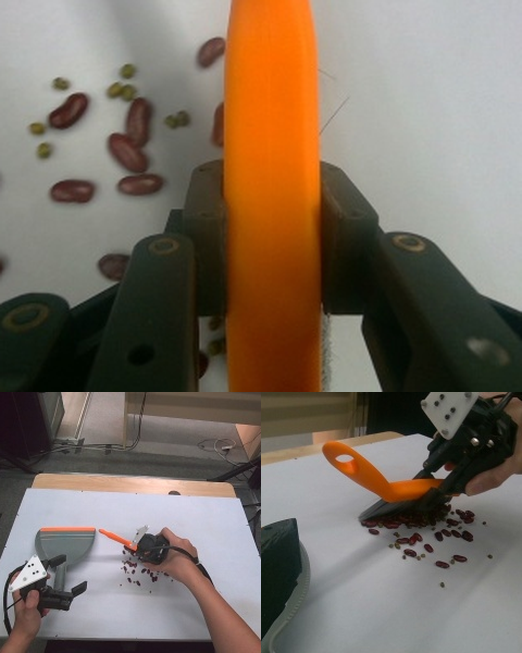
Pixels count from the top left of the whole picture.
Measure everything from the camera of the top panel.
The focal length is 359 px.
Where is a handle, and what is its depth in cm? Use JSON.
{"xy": [272, 162], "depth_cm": 6.8}
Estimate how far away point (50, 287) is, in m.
0.116
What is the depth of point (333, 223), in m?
0.069
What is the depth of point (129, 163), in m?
0.123
